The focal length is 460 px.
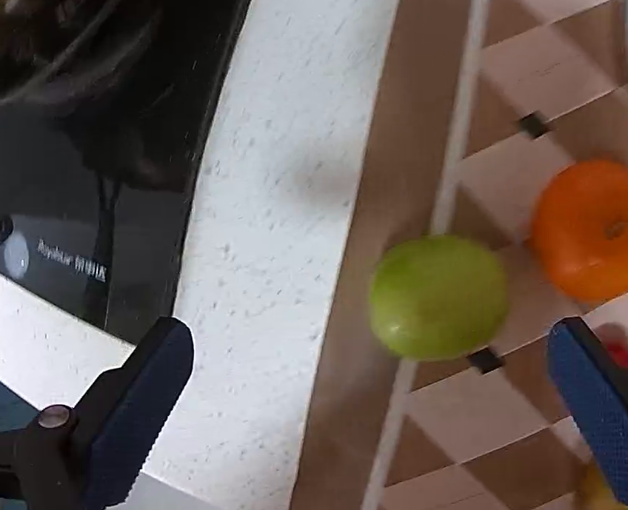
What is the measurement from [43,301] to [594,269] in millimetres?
333

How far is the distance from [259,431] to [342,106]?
18.4 centimetres

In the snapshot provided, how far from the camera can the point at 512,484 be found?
20.7cm

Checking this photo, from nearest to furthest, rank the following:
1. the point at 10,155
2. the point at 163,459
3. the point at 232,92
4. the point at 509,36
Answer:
the point at 509,36 < the point at 232,92 < the point at 163,459 < the point at 10,155

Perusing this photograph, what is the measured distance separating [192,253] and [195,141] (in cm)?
6.3

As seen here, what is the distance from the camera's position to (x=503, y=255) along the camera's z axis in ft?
0.677

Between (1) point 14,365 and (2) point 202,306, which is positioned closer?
(2) point 202,306

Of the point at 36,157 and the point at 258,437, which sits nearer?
the point at 258,437

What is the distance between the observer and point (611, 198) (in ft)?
0.497

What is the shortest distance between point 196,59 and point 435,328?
0.198 meters

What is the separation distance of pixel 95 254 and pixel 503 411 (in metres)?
0.251

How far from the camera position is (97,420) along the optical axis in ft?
0.245

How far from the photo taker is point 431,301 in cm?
16.7

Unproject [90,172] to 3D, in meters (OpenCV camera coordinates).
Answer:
(-0.145, -0.048, 0.265)

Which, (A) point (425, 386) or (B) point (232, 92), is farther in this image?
(B) point (232, 92)

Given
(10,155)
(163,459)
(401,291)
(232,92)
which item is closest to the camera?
(401,291)

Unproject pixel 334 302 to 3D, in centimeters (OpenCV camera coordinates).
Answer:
(1.0, 2.4, 22.9)

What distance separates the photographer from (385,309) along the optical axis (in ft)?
0.576

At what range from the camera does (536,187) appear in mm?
201

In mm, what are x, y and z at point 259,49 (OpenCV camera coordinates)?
(-33, -115, 237)

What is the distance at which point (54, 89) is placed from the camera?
0.269 meters

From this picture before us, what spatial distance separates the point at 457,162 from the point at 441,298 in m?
0.079

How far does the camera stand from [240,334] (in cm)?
24.4
